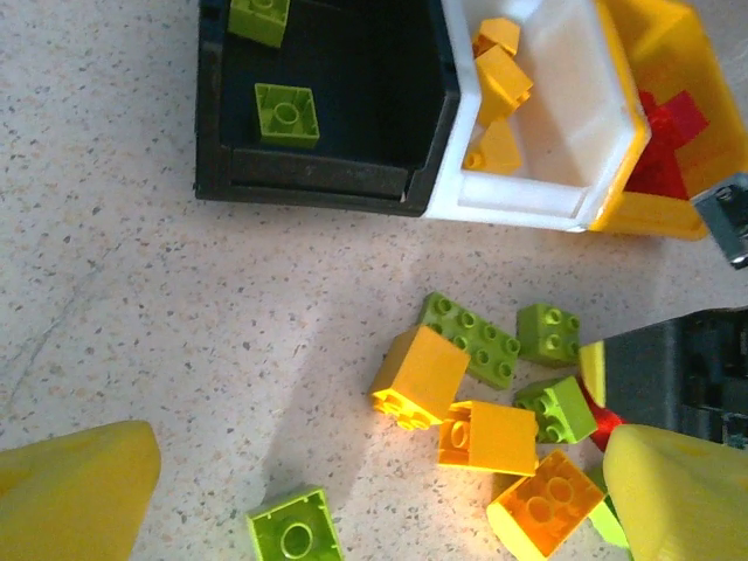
**Question:** how far away is the green lego at (x=492, y=350) from the camera in this shot
(in centimeters)
**Answer:** 26.3 cm.

**Question:** How far off is the green brick at (x=546, y=327) from whoever took this picture in centimeters?
**Answer:** 27.1 cm.

**Question:** Which is nearest the camera out of the yellow bin and the yellow brick at (x=418, y=376)?
**Answer:** The yellow brick.

**Question:** open gripper how much for the green brick at (x=546, y=327) in centimeters?
**Answer:** 3.6 cm.

**Question:** distance from the green brick at (x=546, y=327) to the green lego at (x=492, y=350) in centimeters?
**Answer:** 3.7 cm.

